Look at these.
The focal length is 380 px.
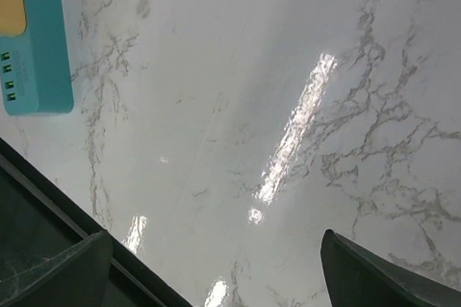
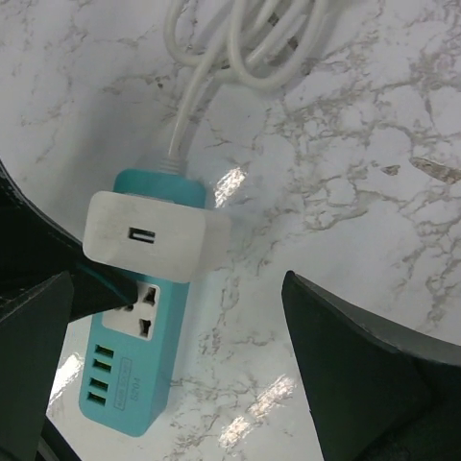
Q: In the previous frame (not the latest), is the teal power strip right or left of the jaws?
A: left
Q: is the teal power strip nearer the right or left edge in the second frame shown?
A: left
